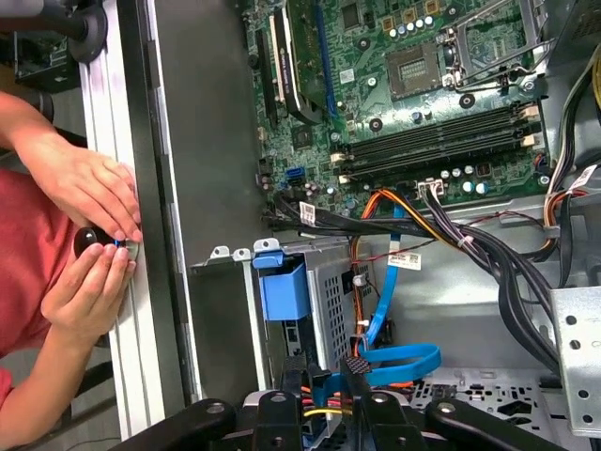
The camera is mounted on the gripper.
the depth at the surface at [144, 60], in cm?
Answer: Looks like 23.9 centimeters.
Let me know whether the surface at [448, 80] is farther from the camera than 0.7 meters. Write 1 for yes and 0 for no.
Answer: 0
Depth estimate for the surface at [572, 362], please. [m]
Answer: Roughly 0.152 meters from the viewpoint.
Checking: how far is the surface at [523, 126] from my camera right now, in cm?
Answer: It's roughly 27.8 centimeters from the lens.
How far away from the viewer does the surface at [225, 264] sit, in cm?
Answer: It's 31.1 centimeters away.
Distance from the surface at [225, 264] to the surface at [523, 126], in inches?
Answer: Looks like 10.1 inches.
